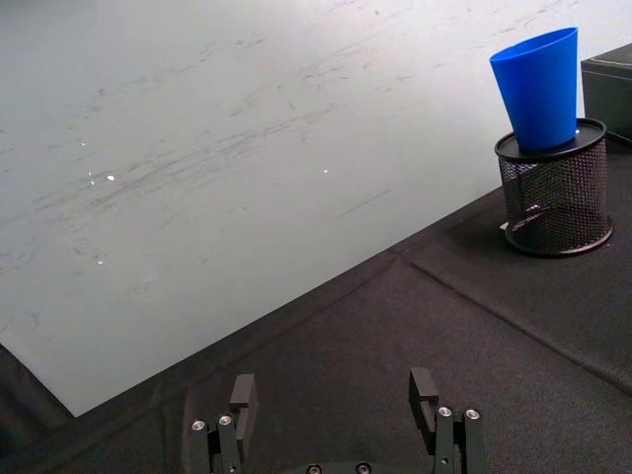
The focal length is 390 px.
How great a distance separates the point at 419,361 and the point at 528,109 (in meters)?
0.219

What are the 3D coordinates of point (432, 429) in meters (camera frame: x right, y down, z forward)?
(0.041, 0.071, 0.139)

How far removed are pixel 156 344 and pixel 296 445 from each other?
495 mm

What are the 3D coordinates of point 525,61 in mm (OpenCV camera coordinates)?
(157, -128, 291)

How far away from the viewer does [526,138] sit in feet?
1.075

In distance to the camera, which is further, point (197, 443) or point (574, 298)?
point (574, 298)

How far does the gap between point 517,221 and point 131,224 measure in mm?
543

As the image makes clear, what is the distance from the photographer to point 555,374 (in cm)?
24.6

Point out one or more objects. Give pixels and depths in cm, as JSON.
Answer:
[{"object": "blue cup", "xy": [537, 87], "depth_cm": 29.8}]

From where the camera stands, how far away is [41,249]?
0.583 meters

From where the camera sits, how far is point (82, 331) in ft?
2.085

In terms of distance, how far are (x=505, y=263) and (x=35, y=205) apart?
0.626 meters

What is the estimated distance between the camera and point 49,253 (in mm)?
588

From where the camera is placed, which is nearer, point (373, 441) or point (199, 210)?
point (373, 441)

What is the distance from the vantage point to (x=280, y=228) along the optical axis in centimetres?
69.1

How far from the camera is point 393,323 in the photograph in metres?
0.345

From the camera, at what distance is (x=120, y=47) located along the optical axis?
54.1cm

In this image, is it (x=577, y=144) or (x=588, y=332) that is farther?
(x=577, y=144)
